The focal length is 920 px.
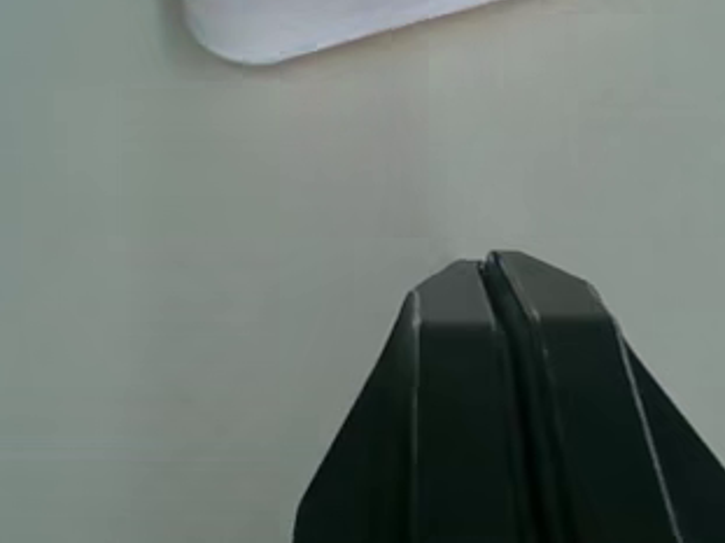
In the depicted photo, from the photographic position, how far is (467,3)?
13.5 centimetres

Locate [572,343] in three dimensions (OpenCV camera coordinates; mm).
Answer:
(16, 5, 70)

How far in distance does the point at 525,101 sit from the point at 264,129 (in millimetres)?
39

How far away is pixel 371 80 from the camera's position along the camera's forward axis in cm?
13.7

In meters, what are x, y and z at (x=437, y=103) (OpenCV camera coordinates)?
(0.011, -0.025, 0.133)

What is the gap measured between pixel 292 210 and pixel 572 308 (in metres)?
0.062

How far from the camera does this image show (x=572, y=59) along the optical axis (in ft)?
0.434

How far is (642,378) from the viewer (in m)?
0.069

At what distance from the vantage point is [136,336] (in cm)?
12.3

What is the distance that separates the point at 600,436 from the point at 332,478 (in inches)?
0.75

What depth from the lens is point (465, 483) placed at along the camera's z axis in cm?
6.1

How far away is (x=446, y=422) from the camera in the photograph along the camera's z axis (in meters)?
0.065

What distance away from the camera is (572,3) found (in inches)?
5.38

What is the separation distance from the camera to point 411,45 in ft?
0.454

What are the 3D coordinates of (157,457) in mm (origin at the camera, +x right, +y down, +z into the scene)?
(-24, 22, 113)
